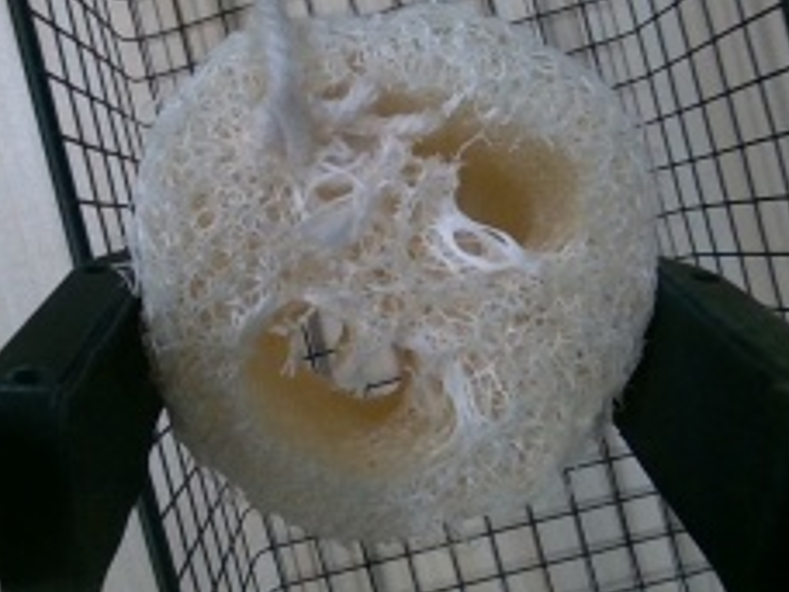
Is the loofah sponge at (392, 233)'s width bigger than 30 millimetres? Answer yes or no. Yes
